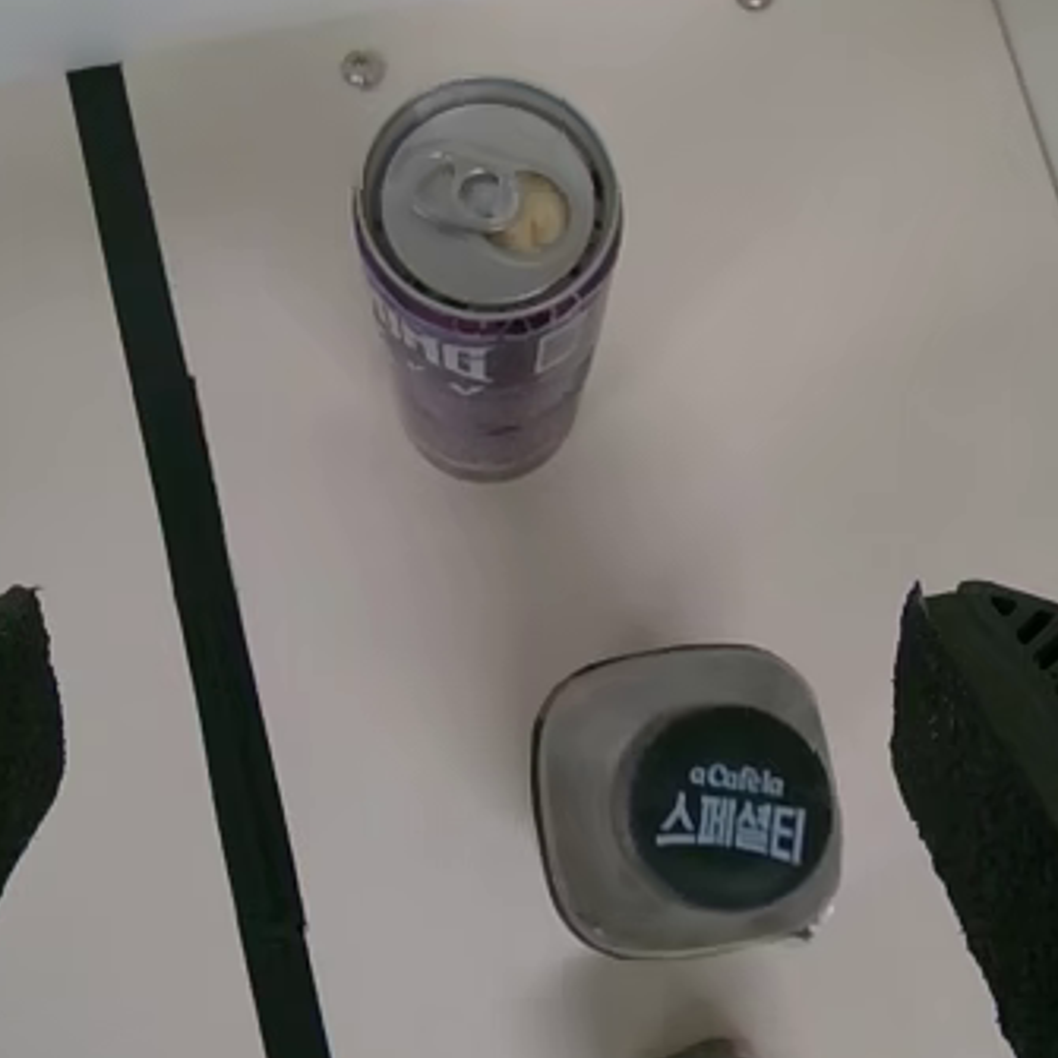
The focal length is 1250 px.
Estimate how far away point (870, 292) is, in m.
0.42
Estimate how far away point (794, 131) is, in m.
0.43
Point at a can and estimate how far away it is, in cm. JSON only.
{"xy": [487, 219], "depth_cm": 25.6}
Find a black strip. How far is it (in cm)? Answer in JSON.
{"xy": [165, 393], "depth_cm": 40.1}
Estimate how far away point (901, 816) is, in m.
0.39
